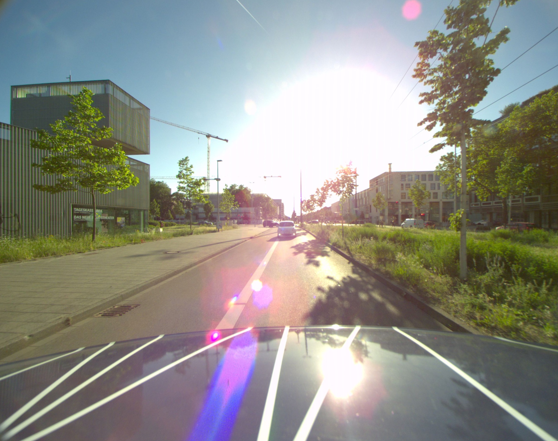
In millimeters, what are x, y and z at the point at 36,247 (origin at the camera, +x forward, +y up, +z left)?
(8671, -1061, 9508)

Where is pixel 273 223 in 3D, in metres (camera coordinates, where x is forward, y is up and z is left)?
(48.48, -0.72, 1.11)

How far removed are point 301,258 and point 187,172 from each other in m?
17.8

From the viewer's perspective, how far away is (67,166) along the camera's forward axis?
9.97m

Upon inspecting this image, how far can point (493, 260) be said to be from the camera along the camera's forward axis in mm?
4851

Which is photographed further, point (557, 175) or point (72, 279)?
point (557, 175)

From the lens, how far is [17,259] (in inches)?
298

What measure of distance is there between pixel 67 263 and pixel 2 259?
5.27 feet

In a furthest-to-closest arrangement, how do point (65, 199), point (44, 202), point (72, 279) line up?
point (65, 199)
point (44, 202)
point (72, 279)

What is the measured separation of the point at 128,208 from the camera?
2053 centimetres

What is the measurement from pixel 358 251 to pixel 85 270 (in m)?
9.84

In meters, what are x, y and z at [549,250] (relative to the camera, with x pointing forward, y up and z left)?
(8.81, -1.36, -12.07)

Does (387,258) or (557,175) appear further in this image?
(557,175)

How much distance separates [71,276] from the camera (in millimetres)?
6209

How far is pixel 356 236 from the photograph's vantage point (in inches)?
459

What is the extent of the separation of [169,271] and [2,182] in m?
13.4

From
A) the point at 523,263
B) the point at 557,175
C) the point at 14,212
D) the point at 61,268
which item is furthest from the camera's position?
the point at 557,175

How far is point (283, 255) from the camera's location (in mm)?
9921

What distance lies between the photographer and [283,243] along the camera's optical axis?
14.7 metres

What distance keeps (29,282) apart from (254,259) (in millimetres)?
6329

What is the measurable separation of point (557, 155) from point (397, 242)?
2898 centimetres

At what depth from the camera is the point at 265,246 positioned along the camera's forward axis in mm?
13375

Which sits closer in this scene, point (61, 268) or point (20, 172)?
point (61, 268)
